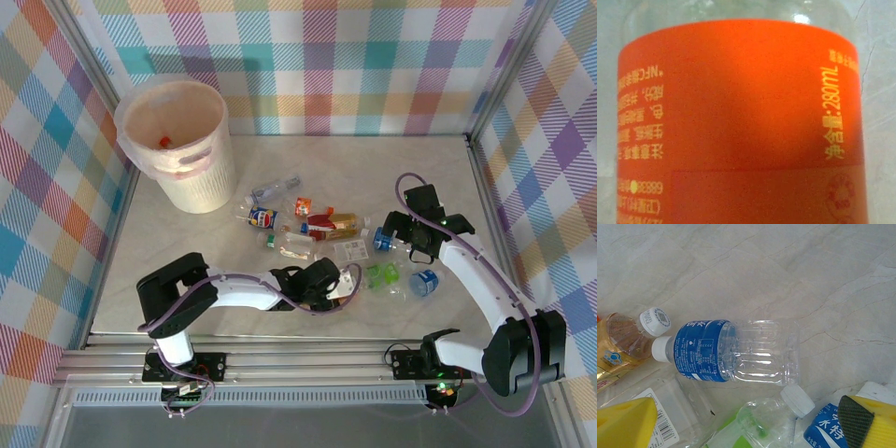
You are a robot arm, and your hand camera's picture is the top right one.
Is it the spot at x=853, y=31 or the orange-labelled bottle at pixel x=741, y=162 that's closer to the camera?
The orange-labelled bottle at pixel x=741, y=162
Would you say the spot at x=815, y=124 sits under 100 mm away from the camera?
Yep
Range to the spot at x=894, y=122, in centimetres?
10.2 cm
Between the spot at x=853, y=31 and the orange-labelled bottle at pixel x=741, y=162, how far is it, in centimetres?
8.5 cm
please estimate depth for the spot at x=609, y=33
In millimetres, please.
139 mm
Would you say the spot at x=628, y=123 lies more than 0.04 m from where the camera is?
Yep
